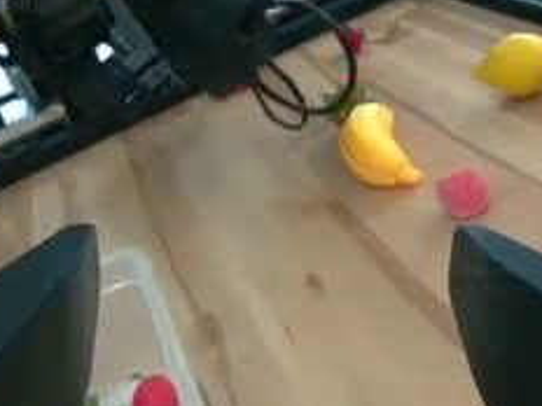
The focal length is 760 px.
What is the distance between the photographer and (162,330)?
0.389 m

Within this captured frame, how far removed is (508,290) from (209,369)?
0.347 meters

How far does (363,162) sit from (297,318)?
0.425 ft

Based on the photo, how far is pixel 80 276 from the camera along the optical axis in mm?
90

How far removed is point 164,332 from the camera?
38.5 centimetres

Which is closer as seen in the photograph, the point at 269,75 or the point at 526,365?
the point at 526,365

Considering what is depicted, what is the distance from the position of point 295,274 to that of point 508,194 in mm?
134

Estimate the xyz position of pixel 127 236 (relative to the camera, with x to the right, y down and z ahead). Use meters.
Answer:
(-0.112, 0.025, 0.584)

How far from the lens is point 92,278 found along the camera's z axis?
9.5 cm

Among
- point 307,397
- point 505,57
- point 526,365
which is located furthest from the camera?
point 505,57

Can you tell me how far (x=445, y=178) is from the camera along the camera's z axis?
49.5 centimetres

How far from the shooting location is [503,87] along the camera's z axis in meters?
0.535

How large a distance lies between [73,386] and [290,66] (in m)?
0.680

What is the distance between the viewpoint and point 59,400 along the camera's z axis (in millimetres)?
85

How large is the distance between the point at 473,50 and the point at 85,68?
363 millimetres

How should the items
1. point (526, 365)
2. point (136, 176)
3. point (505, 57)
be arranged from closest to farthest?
point (526, 365)
point (505, 57)
point (136, 176)

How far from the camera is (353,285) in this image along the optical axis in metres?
0.439

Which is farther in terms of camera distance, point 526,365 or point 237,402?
point 237,402

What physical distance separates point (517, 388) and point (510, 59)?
467mm

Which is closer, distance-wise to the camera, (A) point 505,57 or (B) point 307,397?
(B) point 307,397

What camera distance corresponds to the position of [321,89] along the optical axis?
680 mm

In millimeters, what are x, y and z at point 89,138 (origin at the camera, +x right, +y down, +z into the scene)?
(-188, -67, 770)

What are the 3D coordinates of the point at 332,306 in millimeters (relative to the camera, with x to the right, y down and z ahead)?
(33, 57, 430)
